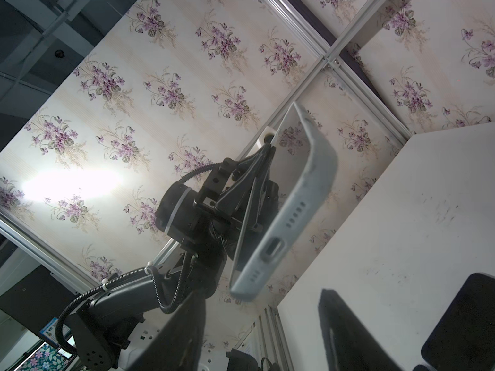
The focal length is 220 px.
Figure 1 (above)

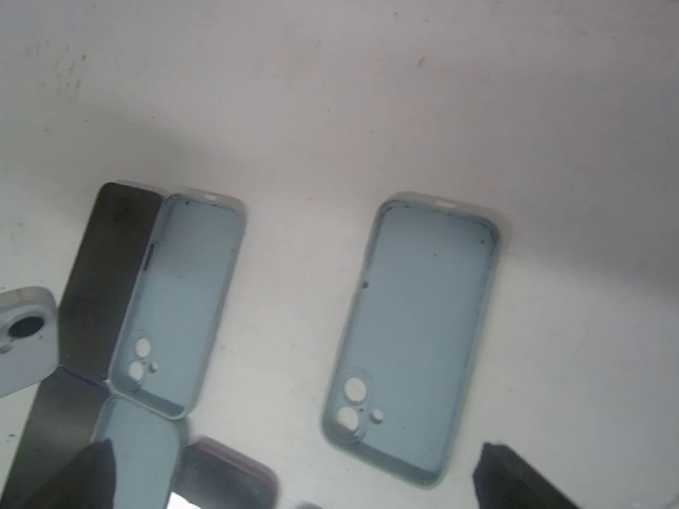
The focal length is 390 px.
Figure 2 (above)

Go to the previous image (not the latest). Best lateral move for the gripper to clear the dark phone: left.
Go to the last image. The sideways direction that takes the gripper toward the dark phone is left.
